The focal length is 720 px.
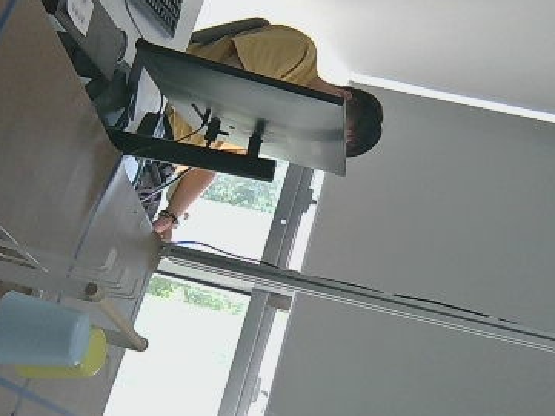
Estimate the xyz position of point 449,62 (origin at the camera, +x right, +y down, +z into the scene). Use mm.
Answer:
(649, -548, 2774)

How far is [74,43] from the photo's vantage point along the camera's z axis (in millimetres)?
1031

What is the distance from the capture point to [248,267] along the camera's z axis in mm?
1485

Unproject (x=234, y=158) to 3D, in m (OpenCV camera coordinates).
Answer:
(-0.076, -0.087, 1.279)

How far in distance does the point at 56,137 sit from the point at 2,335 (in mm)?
322

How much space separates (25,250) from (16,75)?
20.8cm

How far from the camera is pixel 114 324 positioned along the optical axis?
2.713 feet

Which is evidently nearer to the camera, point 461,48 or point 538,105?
point 461,48

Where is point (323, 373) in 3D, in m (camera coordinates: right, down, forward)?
(0.168, 0.605, 2.567)

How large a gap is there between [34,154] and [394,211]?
2047 millimetres

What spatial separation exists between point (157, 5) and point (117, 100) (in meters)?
0.261

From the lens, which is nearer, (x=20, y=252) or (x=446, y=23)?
(x=20, y=252)

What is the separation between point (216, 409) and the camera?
2.761 m

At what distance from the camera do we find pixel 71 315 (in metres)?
0.719

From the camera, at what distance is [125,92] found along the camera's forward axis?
129.4cm

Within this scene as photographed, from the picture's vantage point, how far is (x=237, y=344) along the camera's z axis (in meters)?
2.823

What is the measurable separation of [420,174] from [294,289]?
1.489 meters

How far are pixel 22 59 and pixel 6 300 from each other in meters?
0.280

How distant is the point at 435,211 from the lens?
2783 mm

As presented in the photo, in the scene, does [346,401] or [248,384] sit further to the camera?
[248,384]

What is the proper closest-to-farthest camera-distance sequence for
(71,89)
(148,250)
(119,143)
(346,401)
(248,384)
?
1. (71,89)
2. (119,143)
3. (148,250)
4. (346,401)
5. (248,384)

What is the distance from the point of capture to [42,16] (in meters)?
0.847

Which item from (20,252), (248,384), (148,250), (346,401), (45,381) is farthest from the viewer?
(248,384)
